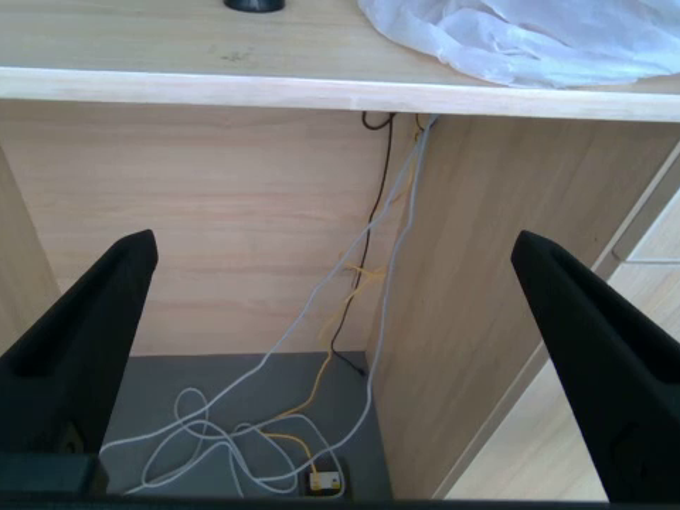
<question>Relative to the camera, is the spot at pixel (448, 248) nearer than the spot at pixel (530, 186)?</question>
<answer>no</answer>
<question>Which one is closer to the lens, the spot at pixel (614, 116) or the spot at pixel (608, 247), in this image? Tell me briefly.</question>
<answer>Pretty sure it's the spot at pixel (614, 116).</answer>
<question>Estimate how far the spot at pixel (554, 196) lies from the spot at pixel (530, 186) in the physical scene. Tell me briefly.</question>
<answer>They're about 0.045 m apart.</answer>
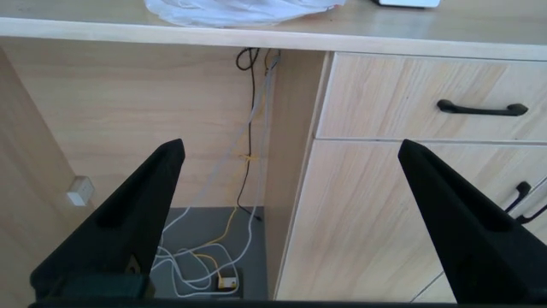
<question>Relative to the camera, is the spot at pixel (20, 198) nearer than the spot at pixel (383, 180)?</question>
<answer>no</answer>
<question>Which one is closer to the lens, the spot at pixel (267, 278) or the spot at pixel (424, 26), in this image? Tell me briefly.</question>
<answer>Pretty sure it's the spot at pixel (424, 26).</answer>
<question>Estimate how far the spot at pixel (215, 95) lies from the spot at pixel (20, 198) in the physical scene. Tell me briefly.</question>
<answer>They're about 0.652 m apart.</answer>
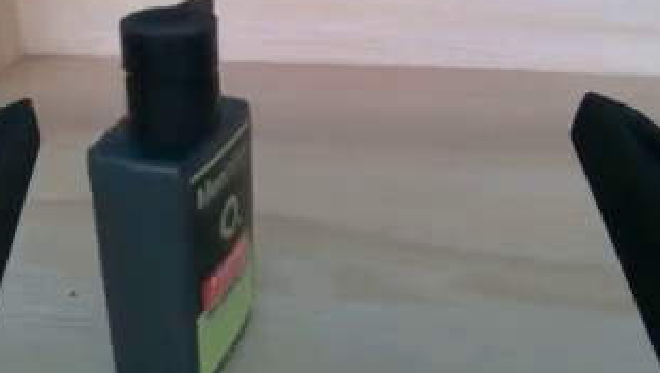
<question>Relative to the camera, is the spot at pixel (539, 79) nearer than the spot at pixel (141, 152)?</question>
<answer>no</answer>
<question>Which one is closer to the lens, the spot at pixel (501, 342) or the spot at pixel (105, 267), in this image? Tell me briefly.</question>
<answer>Pretty sure it's the spot at pixel (105, 267).</answer>
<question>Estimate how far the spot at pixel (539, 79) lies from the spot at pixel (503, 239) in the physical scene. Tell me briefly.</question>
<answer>They're about 0.221 m apart.</answer>
